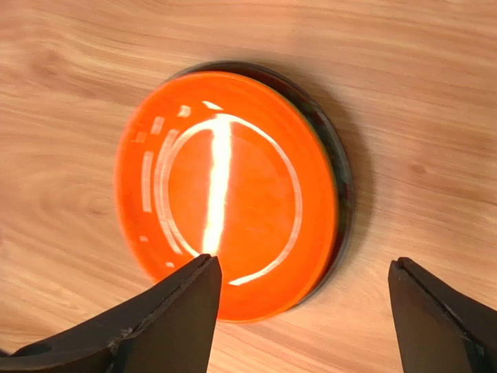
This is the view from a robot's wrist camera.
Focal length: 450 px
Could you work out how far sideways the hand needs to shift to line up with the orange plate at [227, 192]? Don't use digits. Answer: Left: two inches
